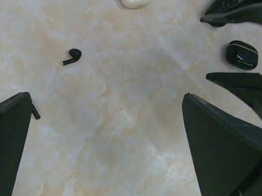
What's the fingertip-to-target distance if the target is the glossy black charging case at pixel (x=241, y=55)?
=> 35.2 cm
